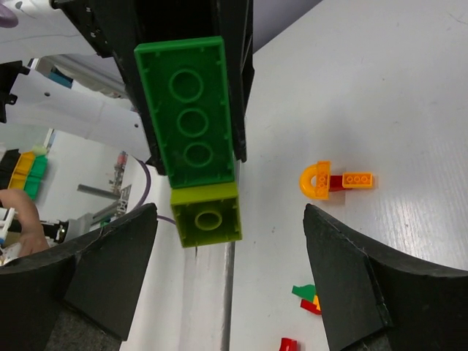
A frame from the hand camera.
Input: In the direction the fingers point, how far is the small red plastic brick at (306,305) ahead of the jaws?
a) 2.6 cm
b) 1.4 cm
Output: b)
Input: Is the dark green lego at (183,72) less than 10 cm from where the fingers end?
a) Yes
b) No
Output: a)
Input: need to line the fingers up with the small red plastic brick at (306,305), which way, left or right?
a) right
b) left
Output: a)
